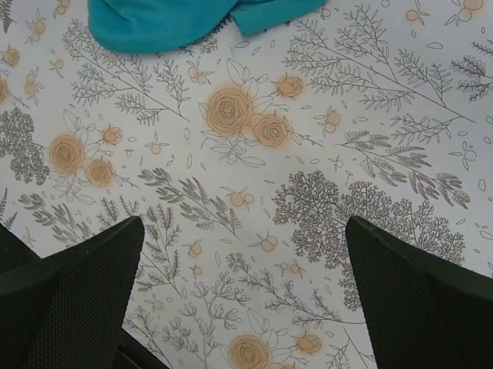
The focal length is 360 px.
Prompt: Need to know: does aligning with the teal cloth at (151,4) require a leftward move of the jaws? Write 1 for yes and 0 for no.
Response: 1

Prompt: The teal cloth: still ahead of the fingertips after they advance 5 inches in the direction they face? Write 1 for yes and 0 for no.
Response: 1

